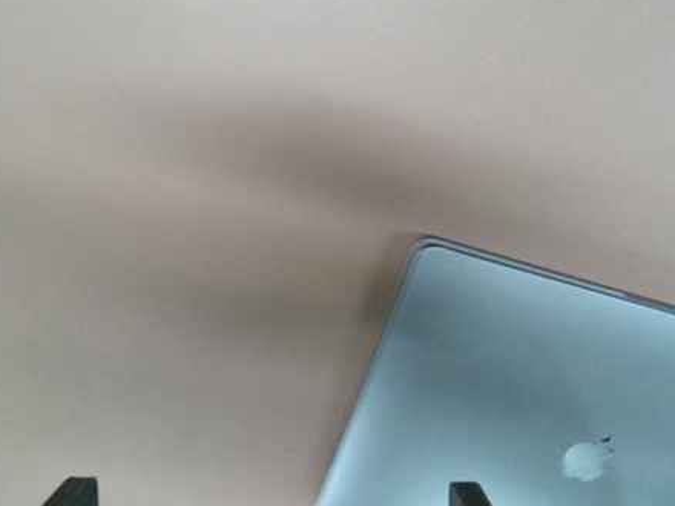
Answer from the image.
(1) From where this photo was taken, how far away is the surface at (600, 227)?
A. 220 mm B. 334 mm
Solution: B
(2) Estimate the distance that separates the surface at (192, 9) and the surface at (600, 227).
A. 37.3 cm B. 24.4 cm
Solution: B
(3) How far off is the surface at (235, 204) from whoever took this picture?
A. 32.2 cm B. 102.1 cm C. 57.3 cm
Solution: A
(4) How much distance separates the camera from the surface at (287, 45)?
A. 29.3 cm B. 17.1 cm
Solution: A
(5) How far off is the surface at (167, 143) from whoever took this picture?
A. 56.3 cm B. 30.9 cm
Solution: B
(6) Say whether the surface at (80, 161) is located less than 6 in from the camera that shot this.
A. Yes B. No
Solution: B
